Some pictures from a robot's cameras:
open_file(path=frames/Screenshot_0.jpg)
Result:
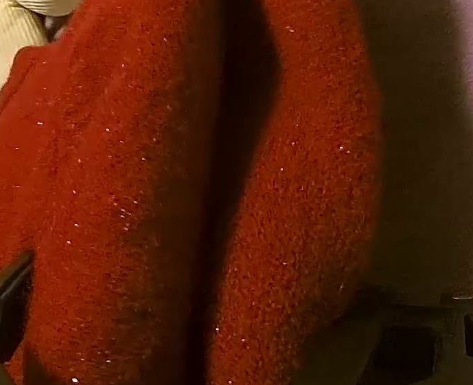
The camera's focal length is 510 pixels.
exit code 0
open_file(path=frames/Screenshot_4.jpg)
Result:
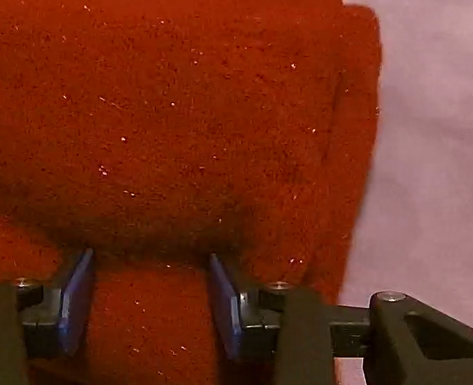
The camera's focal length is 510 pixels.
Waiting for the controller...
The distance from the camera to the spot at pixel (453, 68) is 343 mm.
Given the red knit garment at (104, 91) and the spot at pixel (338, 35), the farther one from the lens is the spot at pixel (338, 35).
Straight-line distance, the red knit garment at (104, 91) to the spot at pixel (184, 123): 30 mm.
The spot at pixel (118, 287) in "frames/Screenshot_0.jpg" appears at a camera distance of 84 mm.
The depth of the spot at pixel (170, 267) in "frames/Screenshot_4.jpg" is 151 mm.
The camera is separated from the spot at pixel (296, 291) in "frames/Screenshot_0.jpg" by 84 mm.
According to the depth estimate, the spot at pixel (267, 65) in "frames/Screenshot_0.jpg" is 100 mm from the camera.
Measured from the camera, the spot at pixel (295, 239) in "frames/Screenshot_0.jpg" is 86 mm away.
